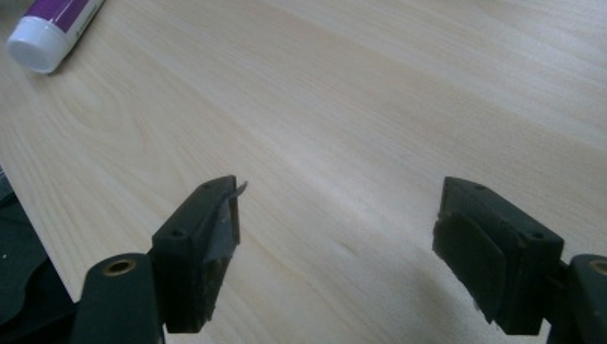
Is the spot at pixel (x=286, y=169) nearer to the camera than the spot at pixel (x=356, y=278), or the other way round?
Answer: the spot at pixel (x=356, y=278)
Looking at this photo, is the spot at pixel (x=523, y=41) farther from the camera than the spot at pixel (x=226, y=186)? Write 1 for yes and 0 for no.
Answer: 1
As seen in the photo, which lies farther from the camera: the spot at pixel (x=82, y=252) or the spot at pixel (x=45, y=58)?
Answer: the spot at pixel (x=45, y=58)
How far does the camera sit from the spot at pixel (x=414, y=331)?
Answer: 114 millimetres
Please give distance of the spot at pixel (x=226, y=186) from the spot at pixel (x=523, y=41).
Answer: 166 millimetres
